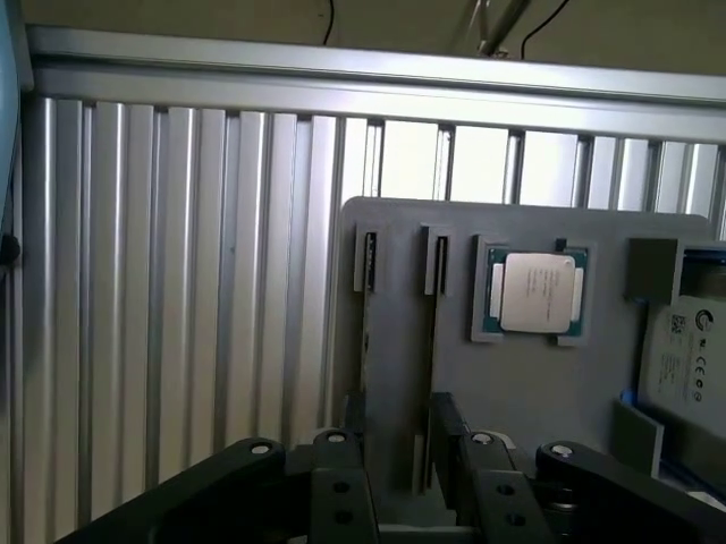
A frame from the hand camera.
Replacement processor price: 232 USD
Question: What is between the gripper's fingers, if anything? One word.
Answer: Nothing

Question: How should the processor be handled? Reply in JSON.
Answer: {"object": "processor", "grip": "by the edges", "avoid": "touching the contacts underneath", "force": "gentle"}

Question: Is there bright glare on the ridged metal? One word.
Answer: Yes

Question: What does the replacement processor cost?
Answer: 232 USD

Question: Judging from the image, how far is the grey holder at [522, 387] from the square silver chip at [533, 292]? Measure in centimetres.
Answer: 5.7 cm

